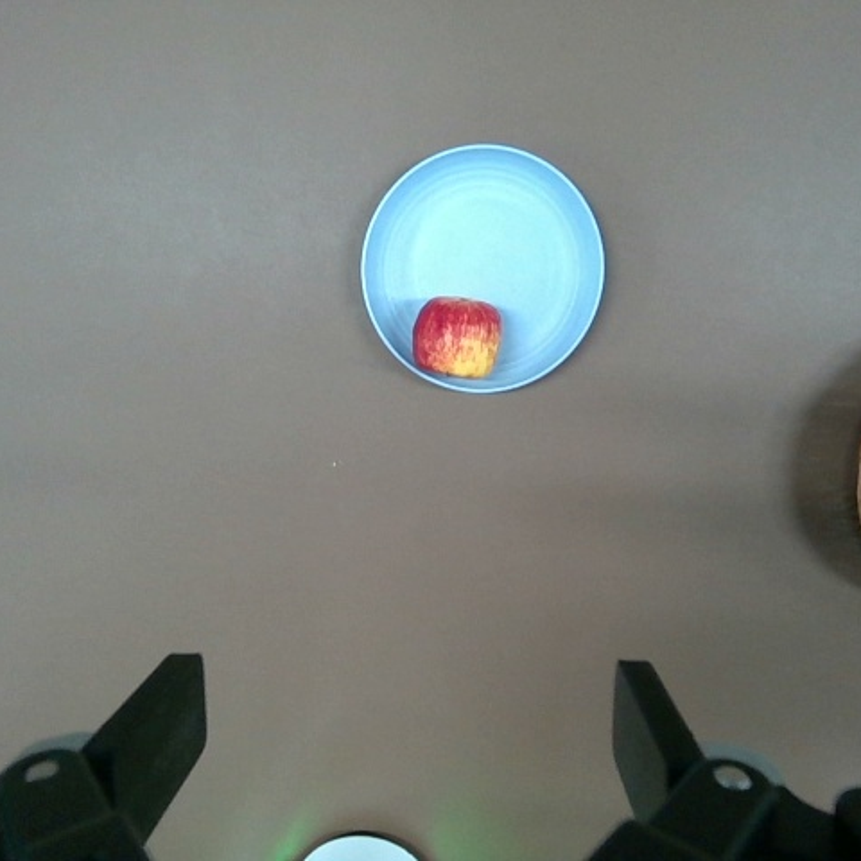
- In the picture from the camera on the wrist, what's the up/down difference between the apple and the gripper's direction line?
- Around 11 centimeters up, I think.
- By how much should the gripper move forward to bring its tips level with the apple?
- Around 38 centimeters to go.
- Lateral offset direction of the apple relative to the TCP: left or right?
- Right for the apple.
